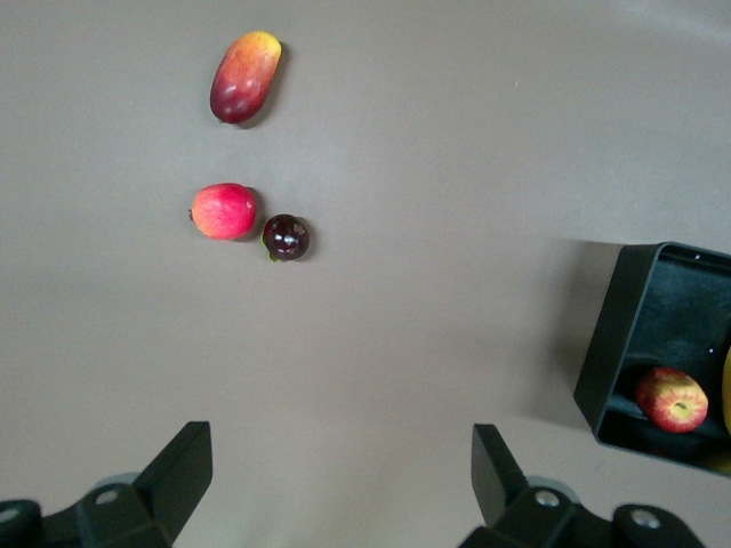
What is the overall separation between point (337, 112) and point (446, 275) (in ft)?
0.85

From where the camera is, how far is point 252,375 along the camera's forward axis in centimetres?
64.8

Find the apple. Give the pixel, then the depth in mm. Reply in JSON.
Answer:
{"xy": [673, 400], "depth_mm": 525}

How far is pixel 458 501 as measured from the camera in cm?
64.4

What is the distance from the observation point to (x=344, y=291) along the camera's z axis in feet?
2.02

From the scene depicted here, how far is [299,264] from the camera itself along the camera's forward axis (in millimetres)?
616

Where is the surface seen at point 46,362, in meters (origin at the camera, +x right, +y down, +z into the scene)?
(-0.500, 0.130, 0.679)

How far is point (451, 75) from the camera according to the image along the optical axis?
1.837ft

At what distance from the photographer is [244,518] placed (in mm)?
685

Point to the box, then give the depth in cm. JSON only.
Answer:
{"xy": [623, 331], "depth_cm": 50.0}

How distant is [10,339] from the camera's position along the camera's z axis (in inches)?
26.75

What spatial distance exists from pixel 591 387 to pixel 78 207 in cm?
74.5

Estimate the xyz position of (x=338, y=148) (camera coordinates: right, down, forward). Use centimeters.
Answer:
(-4.0, -17.2, 58.7)

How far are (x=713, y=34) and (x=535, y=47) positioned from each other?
20.4 centimetres

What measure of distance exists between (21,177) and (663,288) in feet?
2.97

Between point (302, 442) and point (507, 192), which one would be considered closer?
point (507, 192)

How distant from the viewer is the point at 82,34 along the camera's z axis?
0.60 m

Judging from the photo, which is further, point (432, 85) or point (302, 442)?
point (302, 442)

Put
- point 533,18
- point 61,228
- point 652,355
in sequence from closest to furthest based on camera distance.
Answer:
point 533,18 → point 652,355 → point 61,228
